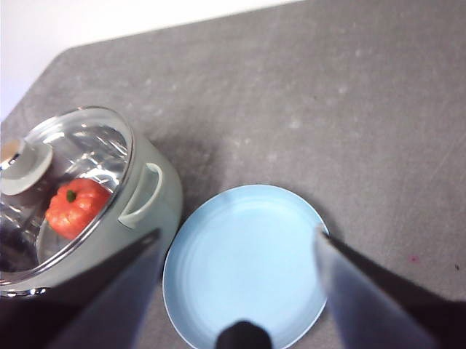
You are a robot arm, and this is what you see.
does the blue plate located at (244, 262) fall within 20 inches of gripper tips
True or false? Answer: True.
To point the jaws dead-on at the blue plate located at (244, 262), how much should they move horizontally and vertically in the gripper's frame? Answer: Right 0.3 inches, down 6.7 inches.
